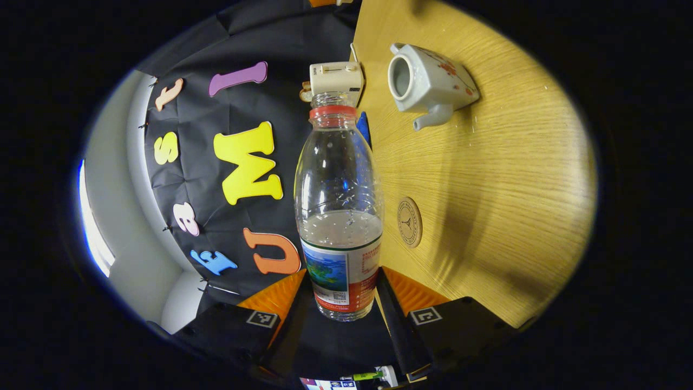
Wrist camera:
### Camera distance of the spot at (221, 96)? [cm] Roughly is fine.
49 centimetres.

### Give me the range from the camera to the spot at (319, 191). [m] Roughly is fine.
0.09 metres.

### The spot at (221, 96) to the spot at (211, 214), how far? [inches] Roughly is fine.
25 inches.

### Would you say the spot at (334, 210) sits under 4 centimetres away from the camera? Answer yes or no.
No.

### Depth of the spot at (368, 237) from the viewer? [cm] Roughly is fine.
10 centimetres.

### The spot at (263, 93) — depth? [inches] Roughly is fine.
20 inches.

